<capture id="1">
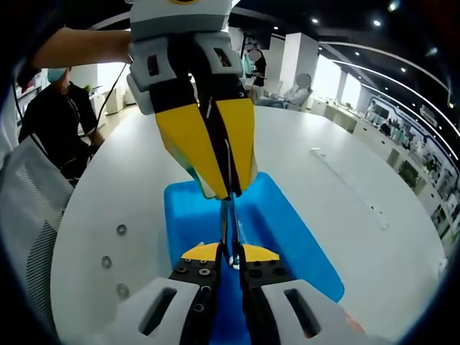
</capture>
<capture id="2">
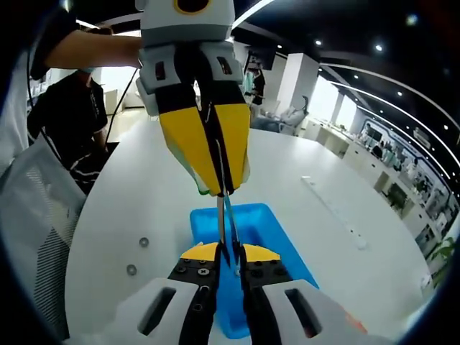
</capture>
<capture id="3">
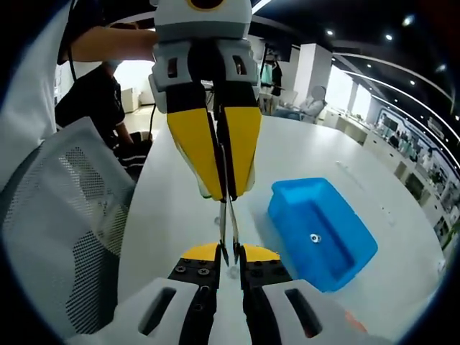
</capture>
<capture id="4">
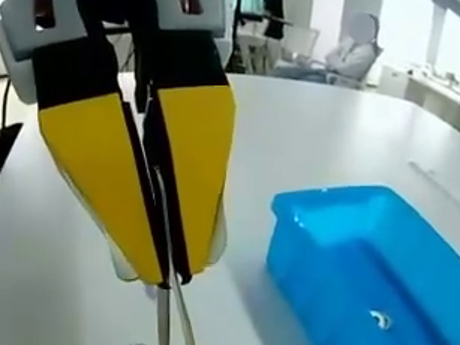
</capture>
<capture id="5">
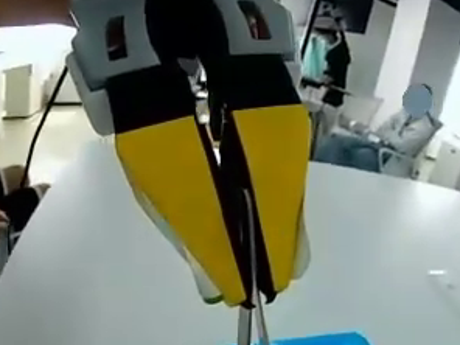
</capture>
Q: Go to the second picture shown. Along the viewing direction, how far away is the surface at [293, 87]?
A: Close to 3.27 m.
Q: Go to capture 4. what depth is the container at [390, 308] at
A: The depth is 0.19 m.
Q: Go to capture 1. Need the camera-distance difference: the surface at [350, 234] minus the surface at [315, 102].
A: Roughly -2.39 m.
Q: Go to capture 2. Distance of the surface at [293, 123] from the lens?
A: It's roughly 2.09 m from the lens.
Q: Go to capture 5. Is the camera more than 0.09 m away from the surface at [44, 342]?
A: Yes.
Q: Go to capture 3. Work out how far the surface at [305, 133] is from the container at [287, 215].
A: Roughly 0.57 m.
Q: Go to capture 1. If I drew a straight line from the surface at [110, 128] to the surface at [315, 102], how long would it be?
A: About 4.07 m.
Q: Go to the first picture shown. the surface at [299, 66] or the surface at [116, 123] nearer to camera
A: It's the surface at [116, 123].
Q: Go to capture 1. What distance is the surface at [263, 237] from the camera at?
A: Approximately 0.17 m.
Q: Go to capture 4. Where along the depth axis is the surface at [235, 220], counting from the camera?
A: I'd estimate 0.26 m.
